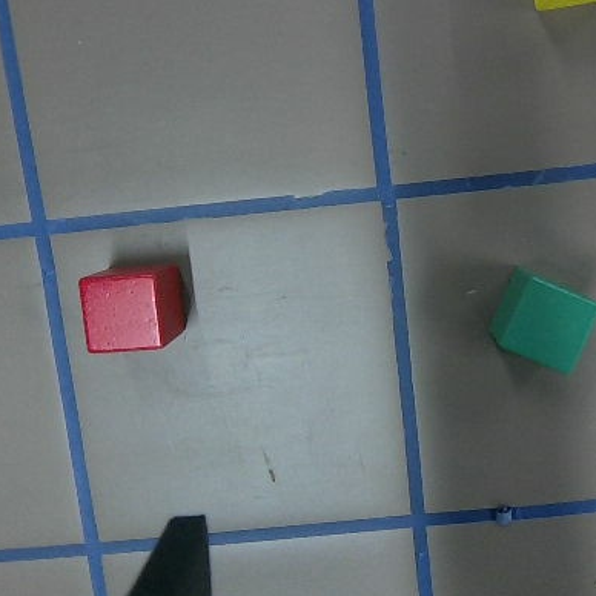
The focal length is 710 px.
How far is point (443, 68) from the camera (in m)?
0.470
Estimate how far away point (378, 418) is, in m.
0.506
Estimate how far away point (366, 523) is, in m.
0.518
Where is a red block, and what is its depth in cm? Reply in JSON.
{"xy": [134, 311], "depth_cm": 44.7}
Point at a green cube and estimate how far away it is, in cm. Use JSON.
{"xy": [543, 323], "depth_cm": 44.4}
